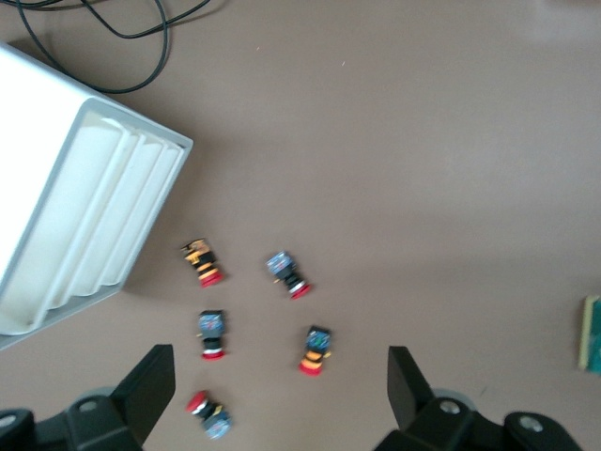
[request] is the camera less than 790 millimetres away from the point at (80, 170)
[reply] yes
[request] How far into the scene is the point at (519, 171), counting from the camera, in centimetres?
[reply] 59.1 centimetres
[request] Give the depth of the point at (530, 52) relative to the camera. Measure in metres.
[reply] 0.573 metres
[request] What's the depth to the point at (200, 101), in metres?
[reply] 0.590 metres
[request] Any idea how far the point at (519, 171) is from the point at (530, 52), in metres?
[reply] 0.188 metres
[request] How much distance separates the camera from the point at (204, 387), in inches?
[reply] 25.0 inches
